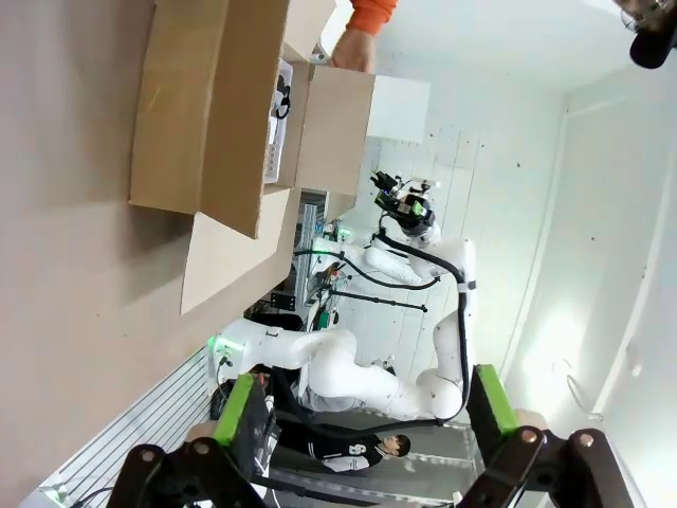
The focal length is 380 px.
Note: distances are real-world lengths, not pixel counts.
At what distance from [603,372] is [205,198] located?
2.423 meters

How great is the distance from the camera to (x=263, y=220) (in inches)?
24.25

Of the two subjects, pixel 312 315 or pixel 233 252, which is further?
pixel 312 315

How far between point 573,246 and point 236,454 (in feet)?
10.424

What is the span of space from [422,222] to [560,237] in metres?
2.694

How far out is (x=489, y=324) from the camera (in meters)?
3.632

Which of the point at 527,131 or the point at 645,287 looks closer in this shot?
the point at 645,287

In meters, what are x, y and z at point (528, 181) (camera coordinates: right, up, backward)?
(1.693, 0.852, -3.214)

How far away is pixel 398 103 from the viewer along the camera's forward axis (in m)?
2.143

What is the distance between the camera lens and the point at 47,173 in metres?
0.265

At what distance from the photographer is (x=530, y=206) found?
10.731ft

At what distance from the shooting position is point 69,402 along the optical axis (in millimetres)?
332

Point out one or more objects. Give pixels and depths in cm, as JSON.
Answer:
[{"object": "box", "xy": [206, 107], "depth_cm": 34.7}]

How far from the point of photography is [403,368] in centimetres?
382.4

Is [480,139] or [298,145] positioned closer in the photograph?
[298,145]

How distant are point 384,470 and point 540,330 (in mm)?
1952

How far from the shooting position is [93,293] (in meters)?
0.363

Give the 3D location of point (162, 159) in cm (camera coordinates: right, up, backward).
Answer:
(-20.1, 12.5, -37.4)
